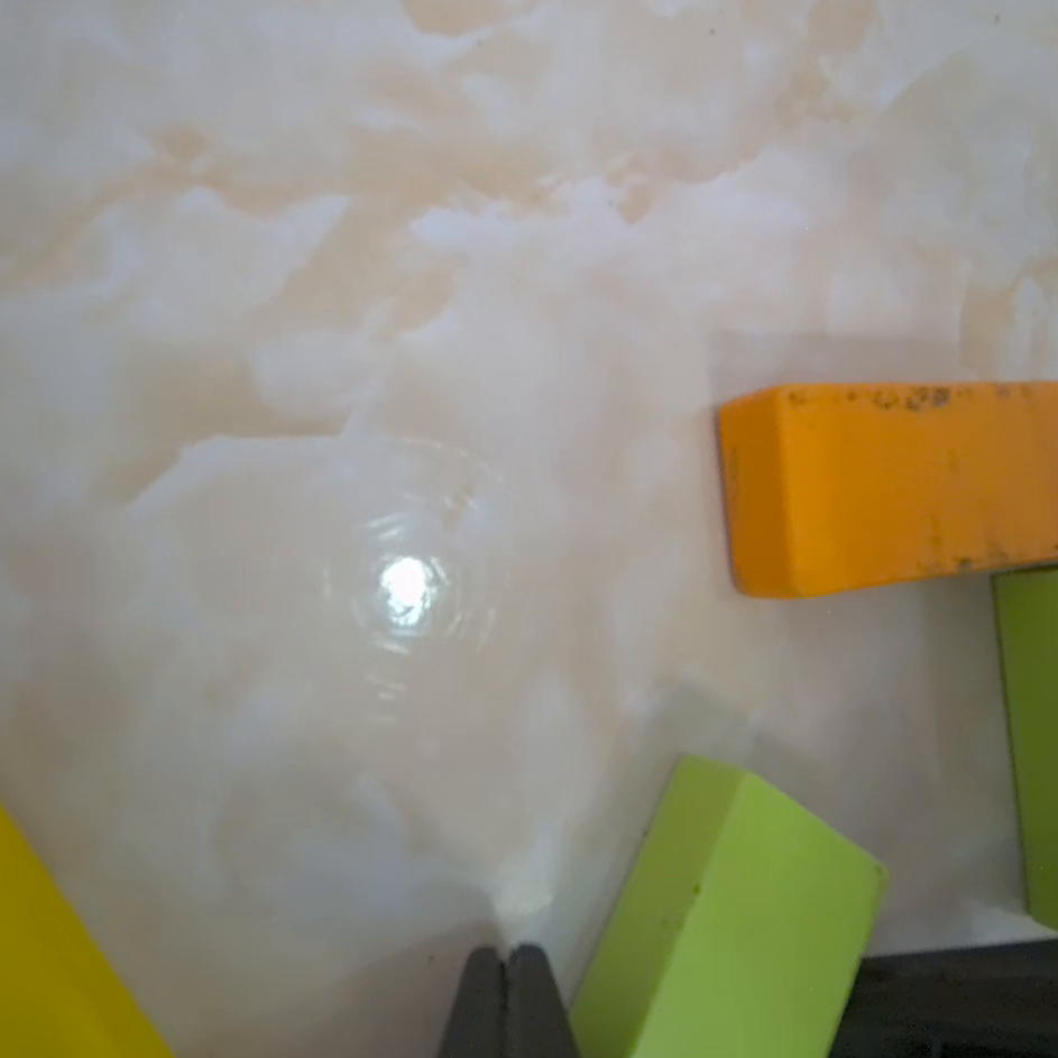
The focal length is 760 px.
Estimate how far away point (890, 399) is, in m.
0.11
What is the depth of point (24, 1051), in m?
0.07
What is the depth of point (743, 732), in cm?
11.5
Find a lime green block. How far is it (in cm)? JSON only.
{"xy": [711, 996], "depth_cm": 9.0}
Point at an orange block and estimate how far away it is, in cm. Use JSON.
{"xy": [883, 483], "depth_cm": 11.0}
